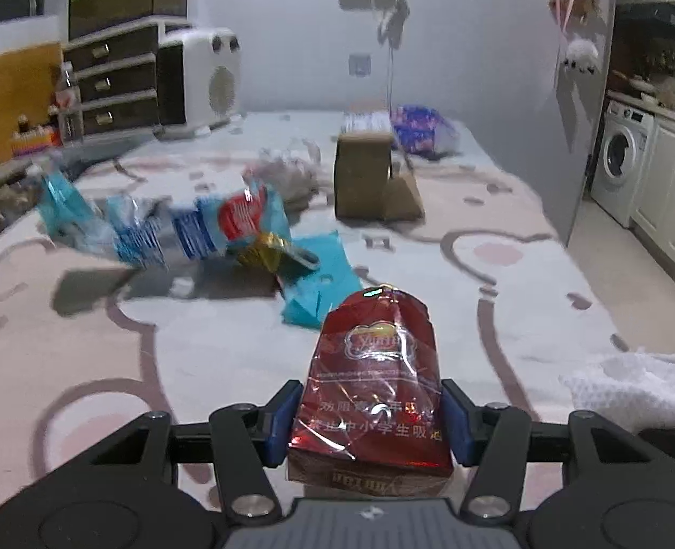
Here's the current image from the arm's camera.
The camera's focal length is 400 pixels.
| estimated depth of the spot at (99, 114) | 846 mm |
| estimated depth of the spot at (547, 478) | 151 mm |
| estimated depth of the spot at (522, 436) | 77 mm |
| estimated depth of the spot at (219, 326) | 256 mm |
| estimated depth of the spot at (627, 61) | 2257 mm |
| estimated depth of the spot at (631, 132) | 2037 mm |
